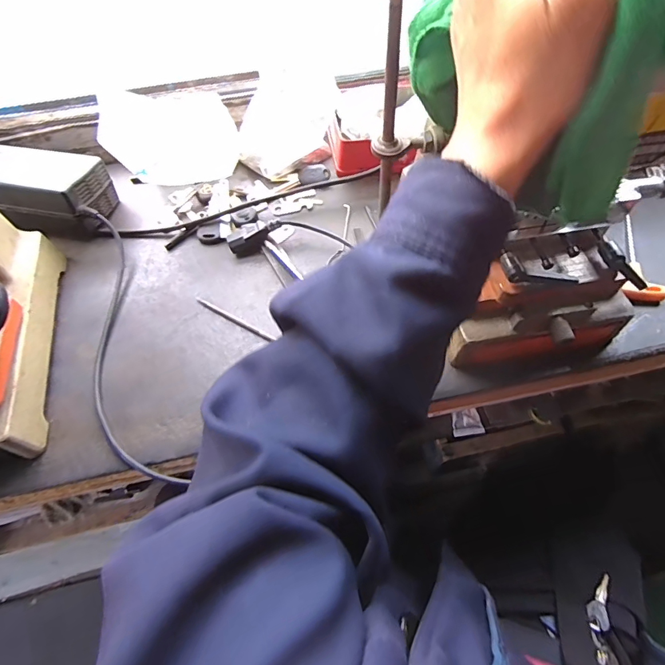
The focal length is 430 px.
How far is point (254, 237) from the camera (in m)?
0.46
